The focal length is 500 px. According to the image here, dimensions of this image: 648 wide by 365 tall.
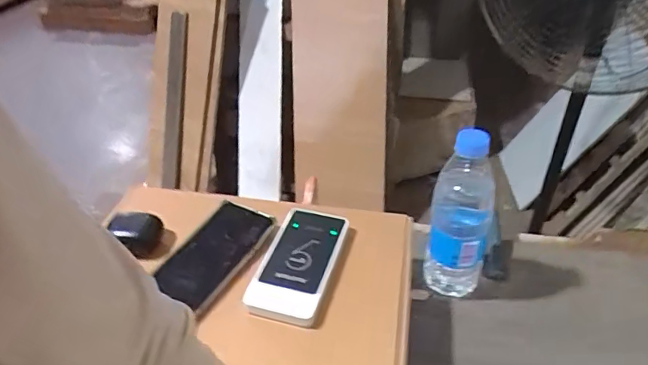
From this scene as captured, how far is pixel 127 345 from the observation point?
25.0 centimetres

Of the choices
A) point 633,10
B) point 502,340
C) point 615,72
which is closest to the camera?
point 502,340

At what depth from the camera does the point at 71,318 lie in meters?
0.23

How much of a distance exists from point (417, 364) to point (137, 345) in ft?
1.22

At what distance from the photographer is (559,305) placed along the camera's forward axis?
58.8cm

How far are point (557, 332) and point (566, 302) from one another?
47 millimetres

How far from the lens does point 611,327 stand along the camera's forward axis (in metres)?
0.56

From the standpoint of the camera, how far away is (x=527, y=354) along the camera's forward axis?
1.780 ft

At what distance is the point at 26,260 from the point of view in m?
0.22

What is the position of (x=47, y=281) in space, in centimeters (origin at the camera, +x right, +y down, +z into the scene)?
(-12.6, 4.5, 22.8)

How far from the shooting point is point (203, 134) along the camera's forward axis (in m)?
1.69

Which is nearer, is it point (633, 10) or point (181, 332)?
point (181, 332)

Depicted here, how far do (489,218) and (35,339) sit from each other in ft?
1.45

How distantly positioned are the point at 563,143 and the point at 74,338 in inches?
56.82

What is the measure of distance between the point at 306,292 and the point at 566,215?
155.5cm

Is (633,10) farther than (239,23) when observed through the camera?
No

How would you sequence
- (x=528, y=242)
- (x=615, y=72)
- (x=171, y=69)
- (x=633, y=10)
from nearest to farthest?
(x=528, y=242), (x=633, y=10), (x=615, y=72), (x=171, y=69)

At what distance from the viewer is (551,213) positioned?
180.8 centimetres

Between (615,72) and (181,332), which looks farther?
(615,72)

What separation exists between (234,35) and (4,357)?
135.9cm

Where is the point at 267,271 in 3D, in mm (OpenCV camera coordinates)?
(-58, 90, 505)

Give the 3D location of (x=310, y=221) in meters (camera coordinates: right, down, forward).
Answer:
(-0.015, 0.045, 0.574)

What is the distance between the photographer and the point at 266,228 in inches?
22.31
